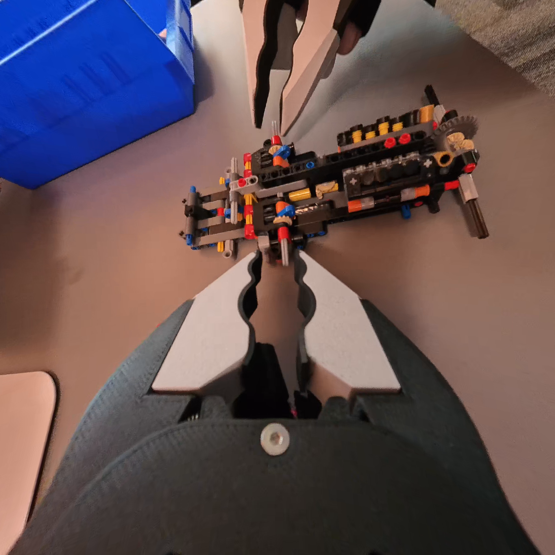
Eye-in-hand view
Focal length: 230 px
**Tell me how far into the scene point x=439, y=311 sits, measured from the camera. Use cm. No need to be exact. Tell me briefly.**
13 cm.

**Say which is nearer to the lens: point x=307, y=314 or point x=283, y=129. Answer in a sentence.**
Point x=307, y=314 is closest.

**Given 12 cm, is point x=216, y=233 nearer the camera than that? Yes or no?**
No.

